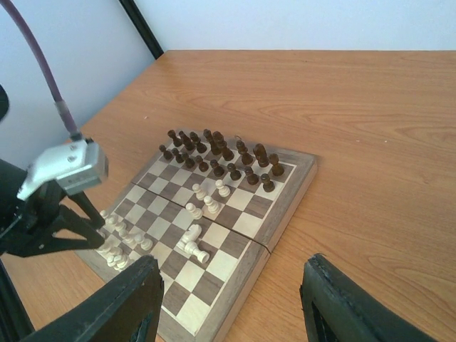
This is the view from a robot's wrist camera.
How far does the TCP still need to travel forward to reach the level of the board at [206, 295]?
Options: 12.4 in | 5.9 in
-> 5.9 in
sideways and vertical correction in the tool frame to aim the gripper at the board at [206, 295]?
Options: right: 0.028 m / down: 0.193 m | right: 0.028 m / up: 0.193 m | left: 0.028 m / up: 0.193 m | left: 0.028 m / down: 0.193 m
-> left: 0.028 m / down: 0.193 m
